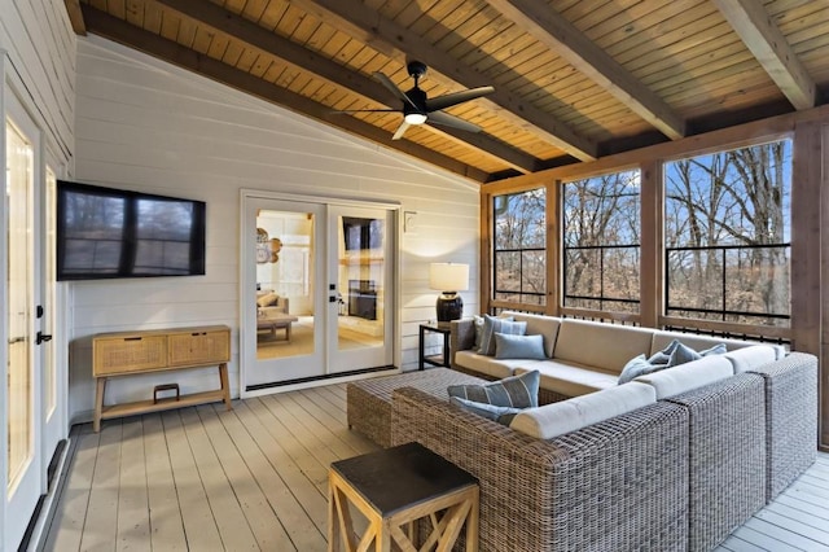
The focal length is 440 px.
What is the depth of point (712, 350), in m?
2.974
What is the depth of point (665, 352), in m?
2.963
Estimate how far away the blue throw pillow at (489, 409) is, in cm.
190.9
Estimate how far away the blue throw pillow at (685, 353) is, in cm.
278.9
